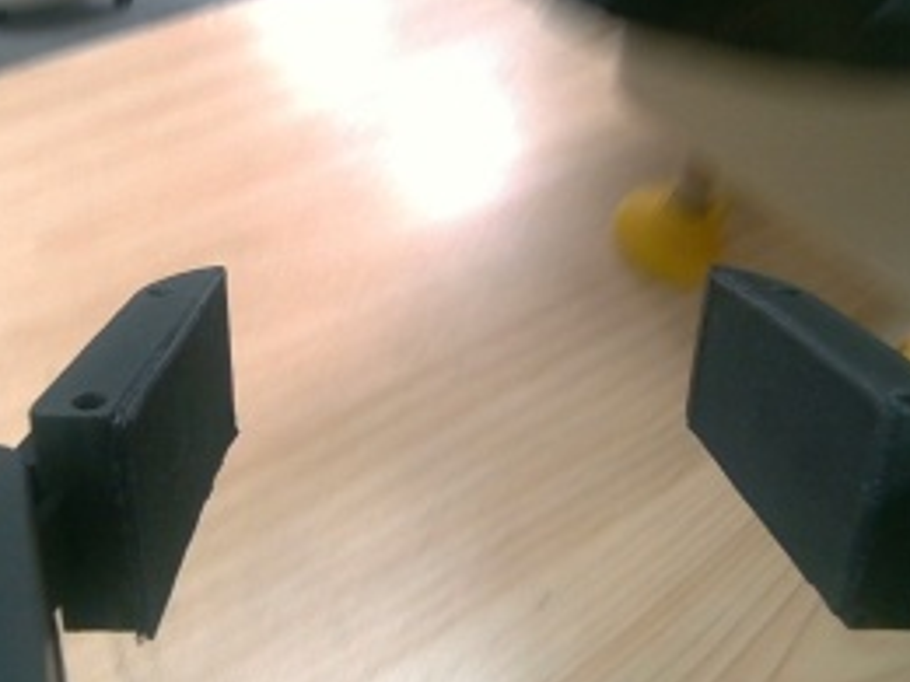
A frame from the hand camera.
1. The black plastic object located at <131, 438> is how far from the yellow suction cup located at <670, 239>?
approximately 24.8 centimeters
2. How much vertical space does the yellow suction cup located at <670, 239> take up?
approximately 2.3 centimeters
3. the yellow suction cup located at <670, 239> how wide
approximately 4.0 centimeters
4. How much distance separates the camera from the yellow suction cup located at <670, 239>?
approximately 29.1 centimeters
